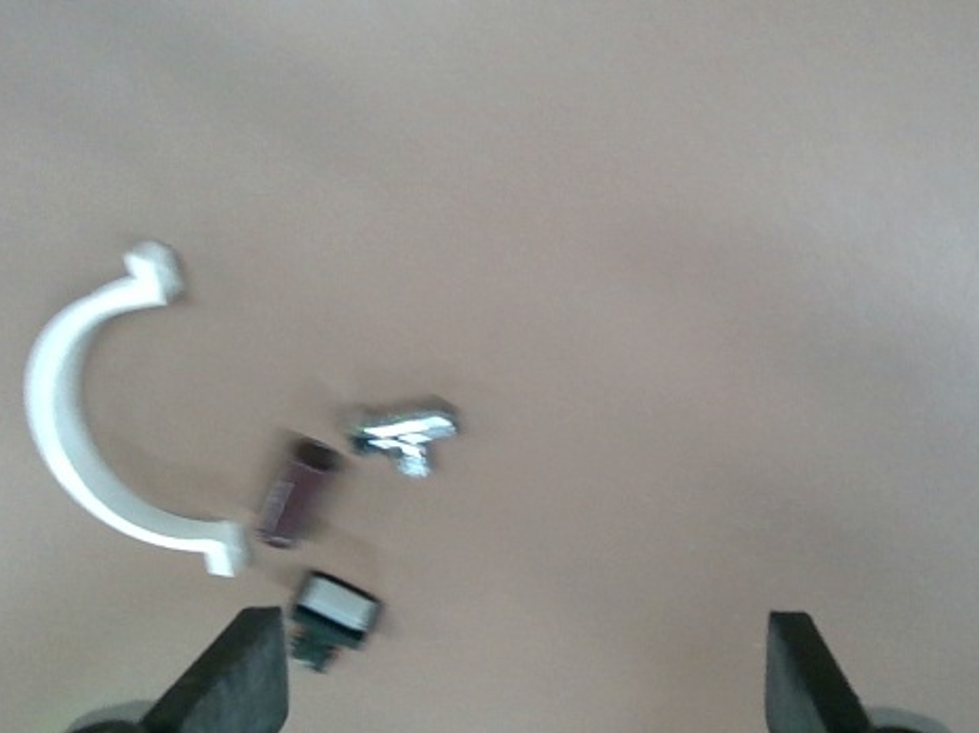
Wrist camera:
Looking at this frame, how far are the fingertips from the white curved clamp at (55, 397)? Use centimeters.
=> 41.9 centimeters
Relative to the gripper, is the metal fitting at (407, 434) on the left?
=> Yes
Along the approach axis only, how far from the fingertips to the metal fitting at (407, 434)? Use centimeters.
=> 29.9 centimeters
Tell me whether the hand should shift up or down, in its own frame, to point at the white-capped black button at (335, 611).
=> Down
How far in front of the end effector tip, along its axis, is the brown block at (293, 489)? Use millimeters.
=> 300 millimeters
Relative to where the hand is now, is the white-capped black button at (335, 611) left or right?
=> Left
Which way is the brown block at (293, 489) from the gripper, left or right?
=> Left
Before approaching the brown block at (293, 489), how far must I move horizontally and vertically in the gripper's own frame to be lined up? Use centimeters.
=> Left by 15.3 centimeters and down by 4.5 centimeters
